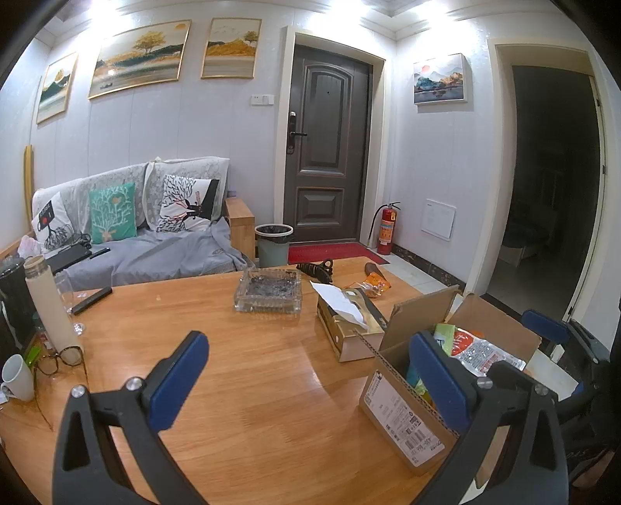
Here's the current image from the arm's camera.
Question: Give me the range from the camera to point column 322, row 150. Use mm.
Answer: 2080 mm

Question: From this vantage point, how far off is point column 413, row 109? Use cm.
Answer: 171.0 cm

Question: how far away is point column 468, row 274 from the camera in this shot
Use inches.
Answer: 60.9 in

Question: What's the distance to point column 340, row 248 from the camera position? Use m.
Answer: 2.376 m

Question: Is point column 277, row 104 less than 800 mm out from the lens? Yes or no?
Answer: no

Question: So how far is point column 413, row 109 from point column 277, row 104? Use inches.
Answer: 48.7 in

